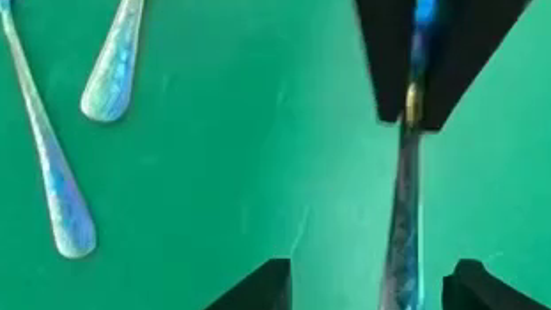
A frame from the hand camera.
What is the depth value of the spot at pixel (167,135)?
(A) 277 mm
(B) 129 mm
(C) 60 mm
=> A
Can you estimate how far the spot at pixel (167,135) is from the spot at pixel (62,300)?
(A) 88 mm
(B) 47 mm
=> A
the depth at the spot at pixel (238,4)?
(A) 571 mm
(B) 289 mm
=> B
Distance between the spot at pixel (535,270) and the spot at pixel (238,4) please
(A) 132 mm
(B) 201 mm
=> B
For this image, determine the depth of the spot at pixel (422,59).
(A) 312 mm
(B) 183 mm
(C) 107 mm
=> C
distance from the spot at pixel (217,204) to the spot at pixel (378,289)?
(A) 88 mm
(B) 234 mm
(C) 382 mm
(D) 144 mm
=> A
Depth to the spot at pixel (217,204), please.
(A) 274 mm
(B) 966 mm
(C) 514 mm
(D) 146 mm
=> A
